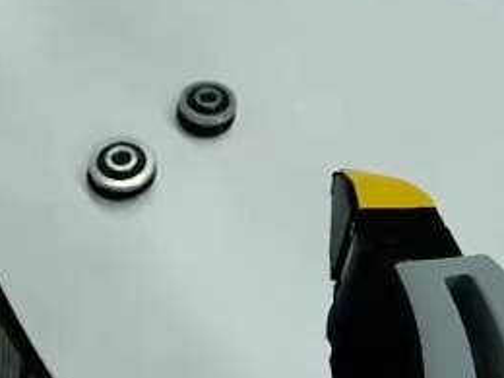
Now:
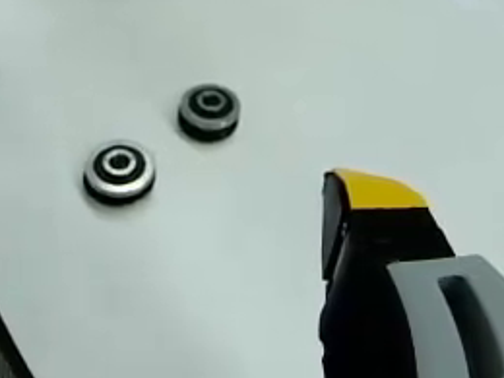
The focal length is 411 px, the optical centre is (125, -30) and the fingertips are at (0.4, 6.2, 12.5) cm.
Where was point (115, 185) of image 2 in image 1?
[117, 180]
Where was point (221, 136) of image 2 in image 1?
[219, 132]
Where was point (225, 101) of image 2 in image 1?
[222, 97]
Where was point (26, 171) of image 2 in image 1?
[29, 168]
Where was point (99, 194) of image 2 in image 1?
[102, 190]
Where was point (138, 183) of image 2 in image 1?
[139, 178]
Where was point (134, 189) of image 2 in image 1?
[136, 183]
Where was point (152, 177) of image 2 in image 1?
[153, 172]
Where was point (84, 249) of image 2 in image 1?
[88, 245]
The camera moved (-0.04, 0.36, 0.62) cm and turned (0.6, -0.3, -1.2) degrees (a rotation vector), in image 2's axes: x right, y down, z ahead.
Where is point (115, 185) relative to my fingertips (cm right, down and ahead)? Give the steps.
Match in image 1: (117, 180)
Lens distortion: too large to triangulate
Depth by eye ≈ 21.2 cm
Right of the camera ≈ -0.6 cm
Down from the camera ≈ 12.3 cm
Offset = (right, down, depth) − fingertips = (-0.6, 12.3, 21.2) − (0.4, 6.2, 12.5) = (-1.0, 6.1, 8.7) cm
Between the fingers? no
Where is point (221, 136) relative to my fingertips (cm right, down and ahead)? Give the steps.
Match in image 1: (219, 132)
Lens distortion: too large to triangulate
Depth by eye ≈ 25.7 cm
Right of the camera ≈ 6.6 cm
Down from the camera ≈ 11.3 cm
Offset = (right, down, depth) − fingertips = (6.6, 11.3, 25.7) − (0.4, 6.2, 12.5) = (6.2, 5.1, 13.2) cm
Between the fingers? no
